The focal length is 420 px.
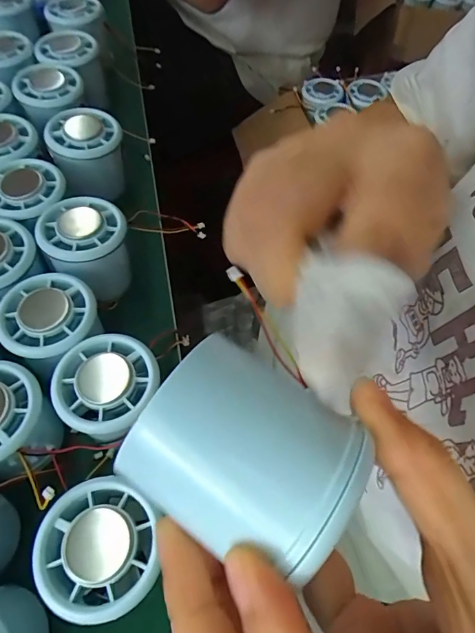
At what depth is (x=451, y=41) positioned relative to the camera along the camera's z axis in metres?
0.266

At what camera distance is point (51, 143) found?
32.1cm

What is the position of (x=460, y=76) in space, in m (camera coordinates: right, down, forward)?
(0.138, -0.148, 0.260)

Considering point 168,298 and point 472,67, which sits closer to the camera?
point 472,67

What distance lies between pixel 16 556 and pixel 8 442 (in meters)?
0.076

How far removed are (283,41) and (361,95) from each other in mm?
197

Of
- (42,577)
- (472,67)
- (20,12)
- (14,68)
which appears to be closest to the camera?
(42,577)

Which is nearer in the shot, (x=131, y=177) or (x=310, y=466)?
(x=310, y=466)

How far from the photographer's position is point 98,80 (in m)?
0.420

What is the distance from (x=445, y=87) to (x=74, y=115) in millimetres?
275

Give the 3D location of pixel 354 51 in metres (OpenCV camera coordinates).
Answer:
(0.269, -0.606, 0.963)

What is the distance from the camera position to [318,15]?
63.8 centimetres

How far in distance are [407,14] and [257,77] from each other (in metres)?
0.444

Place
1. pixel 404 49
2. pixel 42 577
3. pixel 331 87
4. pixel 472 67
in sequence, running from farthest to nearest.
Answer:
pixel 404 49, pixel 331 87, pixel 472 67, pixel 42 577

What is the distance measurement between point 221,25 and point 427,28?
20.02 inches

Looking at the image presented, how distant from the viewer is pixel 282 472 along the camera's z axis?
10.5 centimetres

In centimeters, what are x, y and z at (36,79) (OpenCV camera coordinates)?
(-17.5, -20.6, 36.5)

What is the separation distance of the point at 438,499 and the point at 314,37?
2.454 feet

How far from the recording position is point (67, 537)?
0.187 m

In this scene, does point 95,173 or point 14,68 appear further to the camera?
point 14,68

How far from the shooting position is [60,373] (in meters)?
0.232

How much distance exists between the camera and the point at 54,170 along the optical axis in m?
0.311

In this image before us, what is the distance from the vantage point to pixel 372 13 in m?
0.936
